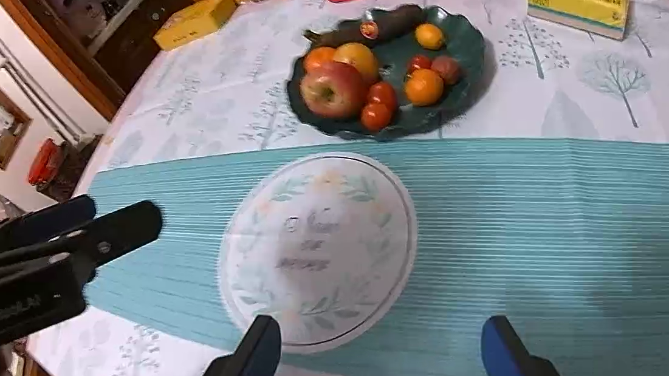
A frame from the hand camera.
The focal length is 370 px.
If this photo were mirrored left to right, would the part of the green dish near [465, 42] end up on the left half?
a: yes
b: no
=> a
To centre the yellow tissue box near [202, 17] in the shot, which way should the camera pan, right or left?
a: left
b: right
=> a
